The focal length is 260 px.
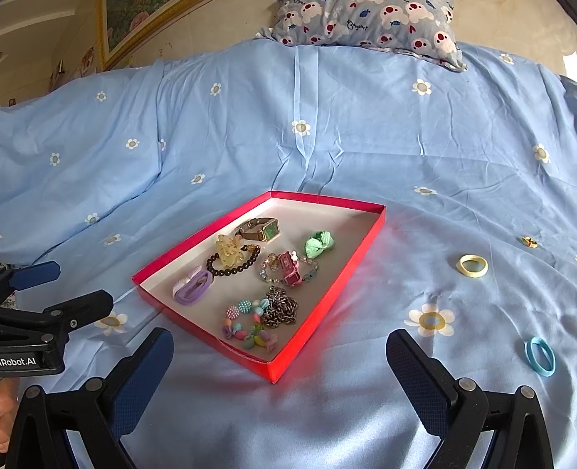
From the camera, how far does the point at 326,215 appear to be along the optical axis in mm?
398

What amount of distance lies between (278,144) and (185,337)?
519 millimetres

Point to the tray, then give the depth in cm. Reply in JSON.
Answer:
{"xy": [339, 278], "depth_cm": 22.6}

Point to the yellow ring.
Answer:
[471,266]

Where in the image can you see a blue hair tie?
(540, 356)

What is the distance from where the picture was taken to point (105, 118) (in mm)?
695

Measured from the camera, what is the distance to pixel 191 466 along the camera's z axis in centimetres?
9.6

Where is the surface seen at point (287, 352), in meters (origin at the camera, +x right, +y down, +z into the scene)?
(0.000, 0.081, 0.164)

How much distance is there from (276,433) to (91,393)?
109 millimetres

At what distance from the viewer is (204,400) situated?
0.471ft

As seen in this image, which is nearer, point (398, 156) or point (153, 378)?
point (153, 378)

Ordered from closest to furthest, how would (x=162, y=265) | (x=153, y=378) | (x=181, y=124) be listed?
(x=153, y=378) → (x=162, y=265) → (x=181, y=124)

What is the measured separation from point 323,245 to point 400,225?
4.90 inches

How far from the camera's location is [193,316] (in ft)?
0.77

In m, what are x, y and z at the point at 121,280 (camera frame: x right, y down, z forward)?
(-0.227, 0.058, 0.290)

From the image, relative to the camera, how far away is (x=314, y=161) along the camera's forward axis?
1.893ft

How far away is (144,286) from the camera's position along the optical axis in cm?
26.9

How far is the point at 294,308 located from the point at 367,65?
60.7 centimetres

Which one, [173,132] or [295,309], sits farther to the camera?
[173,132]

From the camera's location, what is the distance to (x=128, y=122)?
2.467 feet
